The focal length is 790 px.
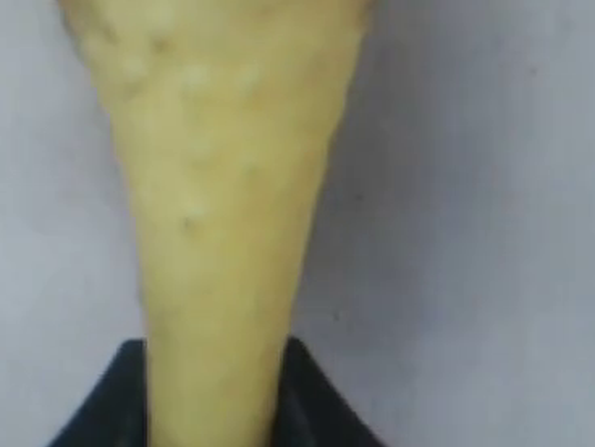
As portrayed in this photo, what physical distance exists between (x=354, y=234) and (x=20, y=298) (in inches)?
3.01

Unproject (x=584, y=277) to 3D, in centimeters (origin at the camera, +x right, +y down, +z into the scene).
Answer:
(5.9, 1.1, 17.5)

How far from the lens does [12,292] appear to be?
0.578 ft

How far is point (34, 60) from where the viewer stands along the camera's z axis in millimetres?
165

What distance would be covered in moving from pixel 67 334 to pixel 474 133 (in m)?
0.099

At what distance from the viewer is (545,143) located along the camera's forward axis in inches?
6.63

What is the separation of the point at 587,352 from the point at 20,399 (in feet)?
0.412

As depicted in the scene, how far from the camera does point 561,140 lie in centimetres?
16.8

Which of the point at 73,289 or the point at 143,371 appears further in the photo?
the point at 73,289

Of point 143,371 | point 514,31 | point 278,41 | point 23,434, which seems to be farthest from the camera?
point 23,434

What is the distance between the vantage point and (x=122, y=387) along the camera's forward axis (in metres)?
0.098

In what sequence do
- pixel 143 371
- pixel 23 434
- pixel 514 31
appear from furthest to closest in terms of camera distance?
pixel 23 434 → pixel 514 31 → pixel 143 371

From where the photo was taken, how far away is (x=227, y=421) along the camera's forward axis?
92 millimetres

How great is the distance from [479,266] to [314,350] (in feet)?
0.132

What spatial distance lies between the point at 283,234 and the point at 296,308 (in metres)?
0.093

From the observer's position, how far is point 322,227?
0.173 metres

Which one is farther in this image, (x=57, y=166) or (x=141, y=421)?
(x=57, y=166)

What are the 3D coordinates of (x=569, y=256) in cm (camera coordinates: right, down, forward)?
(5.6, 0.7, 17.4)

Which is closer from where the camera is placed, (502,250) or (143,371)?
(143,371)

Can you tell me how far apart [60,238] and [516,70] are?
0.335 feet

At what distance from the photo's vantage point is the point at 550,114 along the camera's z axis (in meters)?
0.167

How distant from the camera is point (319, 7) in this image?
0.076 meters

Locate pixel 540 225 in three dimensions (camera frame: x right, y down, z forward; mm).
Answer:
(50, 0, 173)
